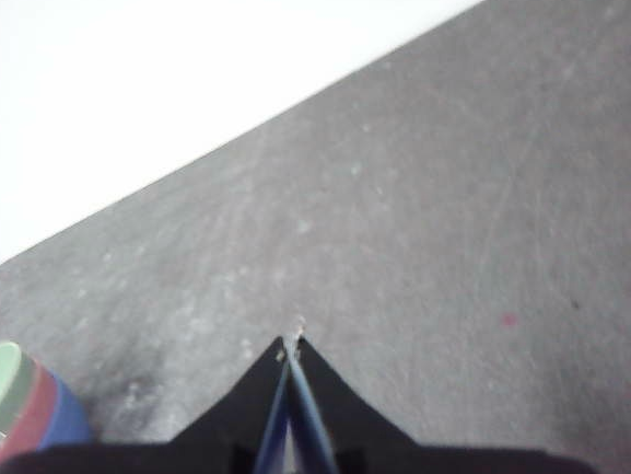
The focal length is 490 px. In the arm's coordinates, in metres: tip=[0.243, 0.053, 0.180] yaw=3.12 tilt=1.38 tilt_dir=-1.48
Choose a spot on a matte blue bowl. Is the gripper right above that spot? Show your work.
Matte blue bowl: pixel (68, 427)
Where the gripper would land: below the image
Error right in the image ≈ -0.253 m
Error up in the image ≈ 0.143 m
Image right, in the arm's axes = (cos(yaw), sin(yaw)) = (cos(3.12), sin(3.12)) = (-1.000, 0.022)
Image up, in the arm's axes = (-sin(yaw), cos(yaw)) = (-0.022, -1.000)
Move = error right × image right + error up × image up = -0.253 × (-1.000, 0.022) + 0.143 × (-0.022, -1.000) = (0.250, -0.149) m
Goal = tip + move = (0.243, 0.053) + (0.250, -0.149) = (0.493, -0.096) m
Length of the move = √(0.250² + (-0.149)²) = 0.291 m
Lined up (within 0.02 m)? 0.291 ≥ 0.02, so no
